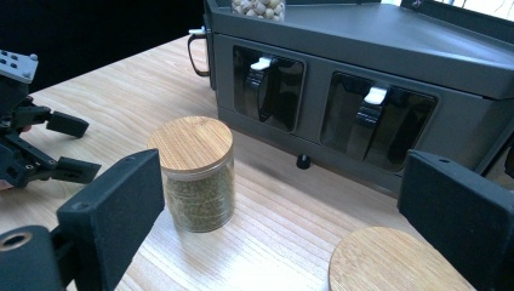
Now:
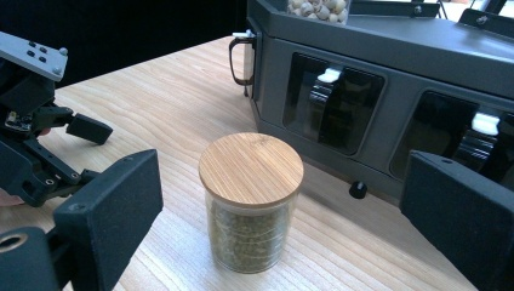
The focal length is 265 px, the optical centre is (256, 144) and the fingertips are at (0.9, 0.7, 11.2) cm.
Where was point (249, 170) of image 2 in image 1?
[187, 145]
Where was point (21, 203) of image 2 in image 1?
[9, 187]
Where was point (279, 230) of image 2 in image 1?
[218, 193]
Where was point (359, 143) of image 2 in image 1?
[295, 120]
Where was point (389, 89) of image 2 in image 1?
[309, 72]
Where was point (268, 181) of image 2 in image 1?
[201, 152]
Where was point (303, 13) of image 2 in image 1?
[243, 10]
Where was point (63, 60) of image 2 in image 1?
[33, 64]
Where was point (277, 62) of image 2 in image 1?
[222, 54]
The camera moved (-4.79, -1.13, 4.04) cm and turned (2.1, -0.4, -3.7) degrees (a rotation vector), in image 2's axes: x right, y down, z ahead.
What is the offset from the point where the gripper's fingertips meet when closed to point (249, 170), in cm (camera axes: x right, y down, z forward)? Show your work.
Match in image 1: (187, 145)
Lens distortion: small
Corrected for the turn = (187, 145) rotated by (-2.1, 0.4, 3.7) degrees = (189, 150)
Shift in x = 189 − 249 = -60 px
Pixels from centre = 189 − 256 = -67 px
Depth = (focal length × move right − pixels from centre × move ahead) ÷ shift = (265 × (-4.79) − (-67) × 4.04) ÷ (-60) = (-1269.35 − (-270.68)) ÷ (-60) = -998.67 ÷ (-60) = 16.6 cm
Right of the camera = (x − centre x) × depth ÷ focal length = (249 − 256) × 16.6 ÷ 265 = -0.4 cm
Down from the camera = (y − centre y) × depth ÷ focal length = (170 − 144) × 16.6 ÷ 265 = 1.6 cm
From the fingertips = (right, down, depth) − fingertips = (-0.4, 1.6, 16.6) − (0.9, 0.7, 11.2) = (-1.3, 0.9, 5.4) cm
Between the fingers? no
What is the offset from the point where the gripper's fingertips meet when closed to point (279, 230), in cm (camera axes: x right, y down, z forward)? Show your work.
Match in image 1: (218, 193)
Lens distortion: small
Corrected for the turn = (218, 193) rotated by (-2.1, 0.4, 3.7) degrees = (216, 201)
Shift in x = 216 − 279 = -63 px
Pixels from centre = 216 − 256 = -40 px
Depth = (focal length × move right − pixels from centre × move ahead) ÷ shift = (265 × (-4.79) − (-40) × 4.04) ÷ (-63) = (-1269.35 − (-161.6)) ÷ (-63) = -1107.75 ÷ (-63) = 17.6 cm
Right of the camera = (x − centre x) × depth ÷ focal length = (279 − 256) × 17.6 ÷ 265 = 1.5 cm
Down from the camera = (y − centre y) × depth ÷ focal length = (230 − 144) × 17.6 ÷ 265 = 5.7 cm
From the fingertips = (right, down, depth) − fingertips = (1.5, 5.7, 17.6) − (0.9, 0.7, 11.2) = (0.6, 5.0, 6.4) cm
Between the fingers? no
